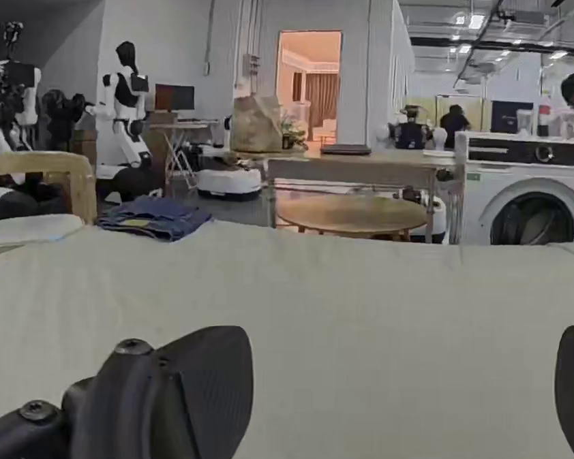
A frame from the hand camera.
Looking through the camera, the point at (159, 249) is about 0.896 metres away.
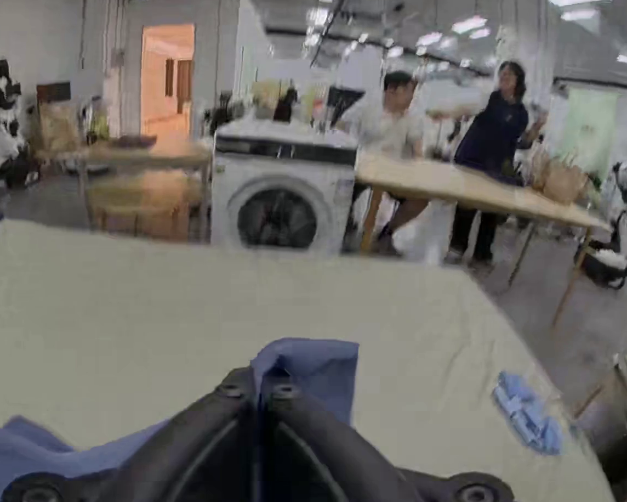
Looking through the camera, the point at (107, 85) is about 4.363 metres away.
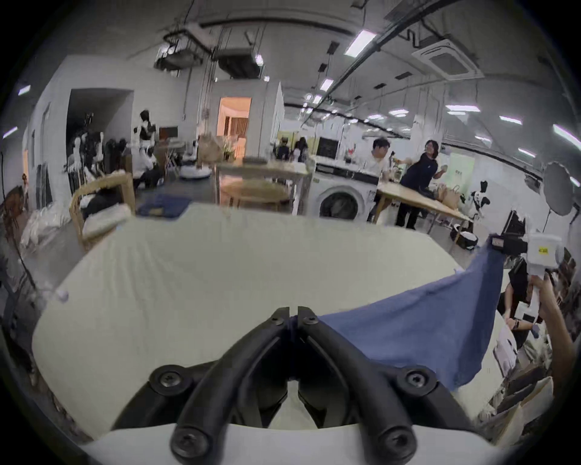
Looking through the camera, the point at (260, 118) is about 4.950 metres away.
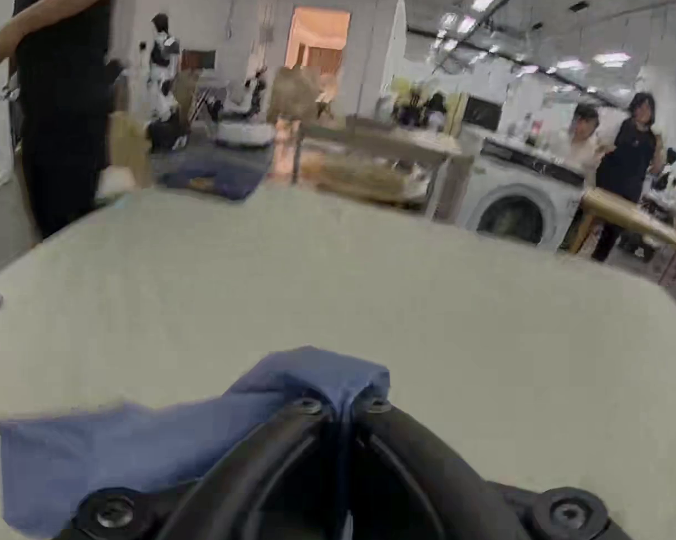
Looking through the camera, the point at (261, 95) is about 3.216 metres away.
